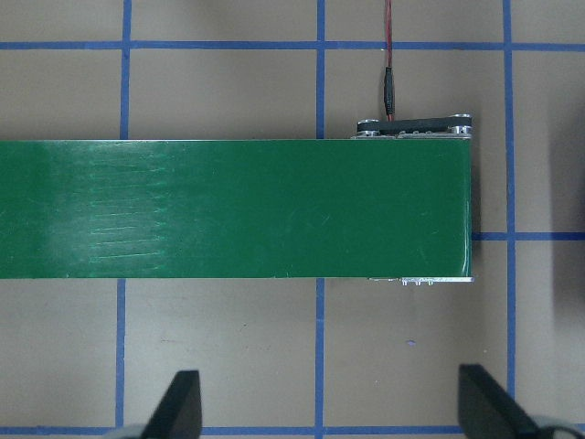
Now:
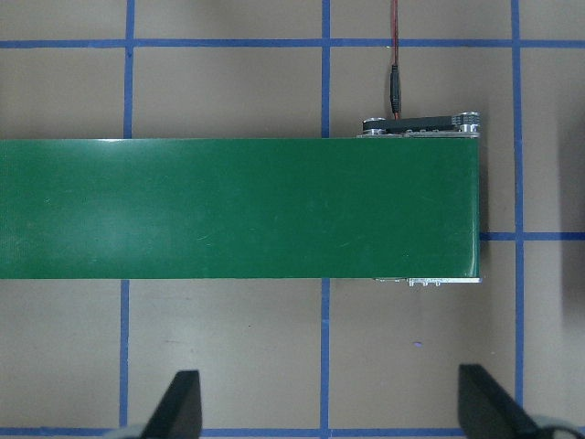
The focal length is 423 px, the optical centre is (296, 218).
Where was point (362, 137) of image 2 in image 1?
[356, 139]
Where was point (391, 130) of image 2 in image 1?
[385, 131]
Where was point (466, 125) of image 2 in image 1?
[458, 127]
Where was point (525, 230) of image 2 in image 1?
[516, 230]
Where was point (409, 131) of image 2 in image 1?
[402, 132]
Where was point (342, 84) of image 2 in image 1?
[336, 86]
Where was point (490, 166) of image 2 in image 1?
[482, 167]
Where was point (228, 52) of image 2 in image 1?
[223, 54]
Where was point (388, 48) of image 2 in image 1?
[382, 50]
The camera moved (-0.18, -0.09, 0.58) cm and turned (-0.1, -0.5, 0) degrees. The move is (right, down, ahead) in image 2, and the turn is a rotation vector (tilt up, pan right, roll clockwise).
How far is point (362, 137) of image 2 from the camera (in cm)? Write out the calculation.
Same point in image 1: (356, 139)
Lens distortion: small
Without the rotation = (356, 139) rotated by (0.1, 0.5, 0) degrees = (360, 138)
Shift in x = 360 - 362 = -2 px, too small to triangulate
Depth by eye ≈ 45.6 cm
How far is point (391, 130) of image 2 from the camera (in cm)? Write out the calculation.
Same point in image 1: (385, 131)
Lens distortion: small
Without the rotation = (385, 131) rotated by (0.1, 0.5, 0) degrees = (389, 130)
Shift in x = 389 - 391 = -2 px, too small to triangulate
Depth by eye ≈ 46.8 cm
